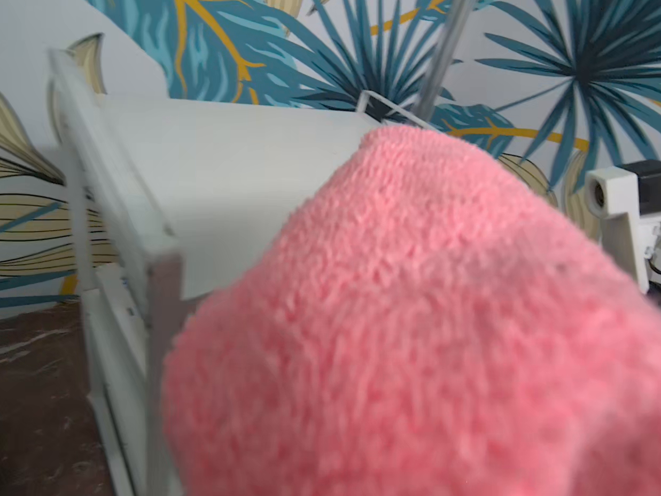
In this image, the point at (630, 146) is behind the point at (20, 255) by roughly ten centimetres.
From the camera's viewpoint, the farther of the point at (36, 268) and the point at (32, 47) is the point at (36, 268).
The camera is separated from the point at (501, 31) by sixty-eight centimetres.
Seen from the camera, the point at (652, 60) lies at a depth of fifty-three centimetres.
